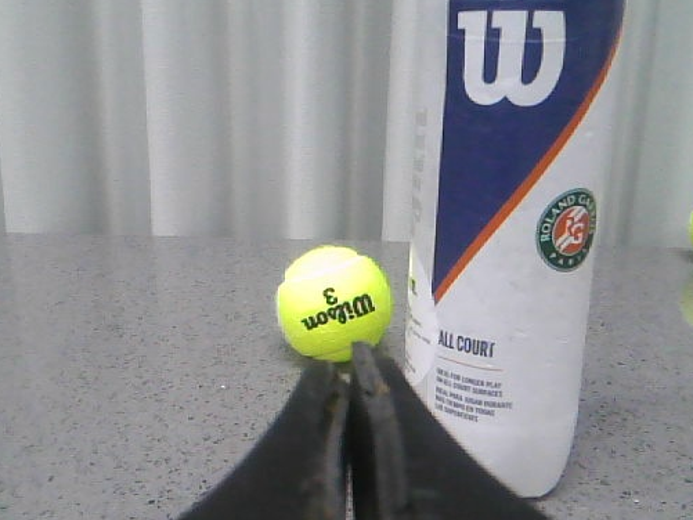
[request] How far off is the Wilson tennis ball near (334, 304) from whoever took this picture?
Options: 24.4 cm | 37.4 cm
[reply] 37.4 cm
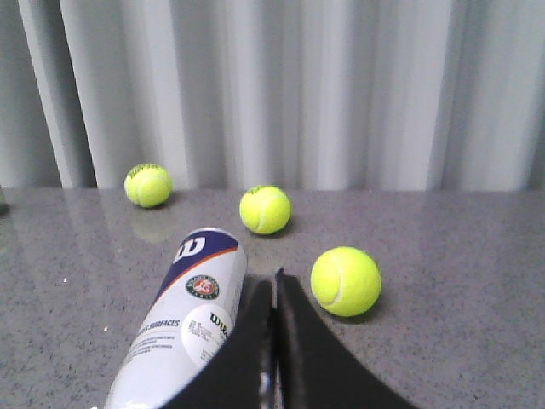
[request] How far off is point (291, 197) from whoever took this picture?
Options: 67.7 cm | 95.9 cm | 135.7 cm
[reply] 67.7 cm
